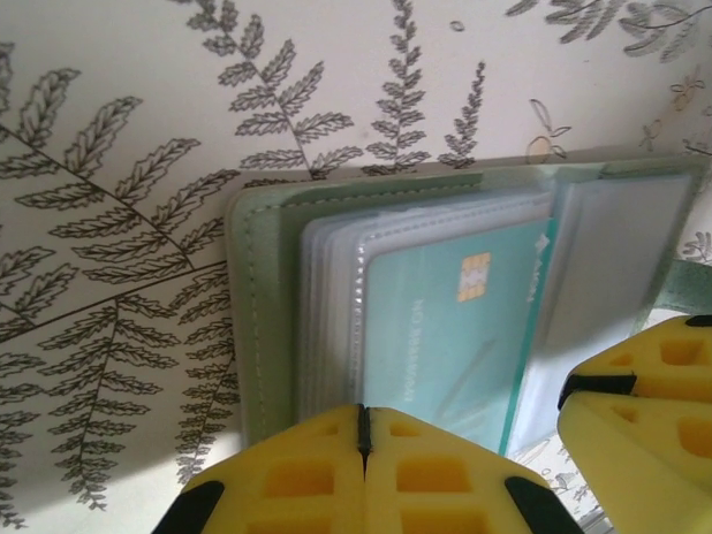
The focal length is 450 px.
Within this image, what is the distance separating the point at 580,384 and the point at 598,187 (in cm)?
5.4

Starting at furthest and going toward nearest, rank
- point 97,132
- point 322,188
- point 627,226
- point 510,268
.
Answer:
point 627,226 > point 510,268 > point 322,188 > point 97,132

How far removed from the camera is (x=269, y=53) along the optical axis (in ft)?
0.232

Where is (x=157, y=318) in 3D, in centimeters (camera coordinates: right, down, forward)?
(-3.5, 0.9, 7.8)

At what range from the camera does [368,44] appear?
0.078m

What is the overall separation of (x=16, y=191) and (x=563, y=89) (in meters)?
0.113

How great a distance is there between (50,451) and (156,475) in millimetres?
21

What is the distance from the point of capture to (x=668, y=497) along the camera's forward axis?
0.299 ft

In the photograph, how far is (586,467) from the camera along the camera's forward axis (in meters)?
0.112

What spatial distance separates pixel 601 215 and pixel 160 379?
4.75 inches

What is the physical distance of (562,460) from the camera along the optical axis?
0.653 feet

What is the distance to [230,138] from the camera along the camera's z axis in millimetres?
73

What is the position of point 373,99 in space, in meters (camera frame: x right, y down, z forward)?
(0.003, -0.031, 0.083)

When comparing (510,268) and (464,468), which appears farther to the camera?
(510,268)

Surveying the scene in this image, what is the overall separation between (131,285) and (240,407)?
1.44 inches

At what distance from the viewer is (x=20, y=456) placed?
0.075 metres

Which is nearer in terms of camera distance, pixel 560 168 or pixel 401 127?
pixel 401 127

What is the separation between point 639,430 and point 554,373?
0.046 metres

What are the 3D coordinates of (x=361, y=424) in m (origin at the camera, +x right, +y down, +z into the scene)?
(0.001, 0.029, 0.081)

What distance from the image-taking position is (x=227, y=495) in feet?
0.200

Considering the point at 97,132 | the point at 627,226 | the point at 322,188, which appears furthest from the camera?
the point at 627,226

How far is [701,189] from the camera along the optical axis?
166 mm
